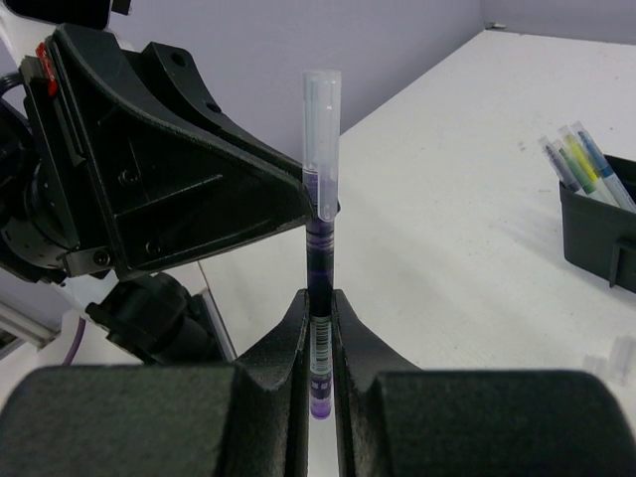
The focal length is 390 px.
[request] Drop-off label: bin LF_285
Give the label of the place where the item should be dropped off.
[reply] bin LF_285
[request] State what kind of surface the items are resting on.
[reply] They are on a plain white tabletop.
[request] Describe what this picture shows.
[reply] Black robot grippers hold an upright purple pen with a clear cap above a white table, with a black holder of colored pens off to the right.
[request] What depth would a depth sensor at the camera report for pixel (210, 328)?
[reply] 521 millimeters
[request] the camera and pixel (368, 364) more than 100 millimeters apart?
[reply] No
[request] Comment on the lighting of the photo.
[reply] Fairly even, with soft shadows
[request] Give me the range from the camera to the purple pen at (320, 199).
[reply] 123 millimeters
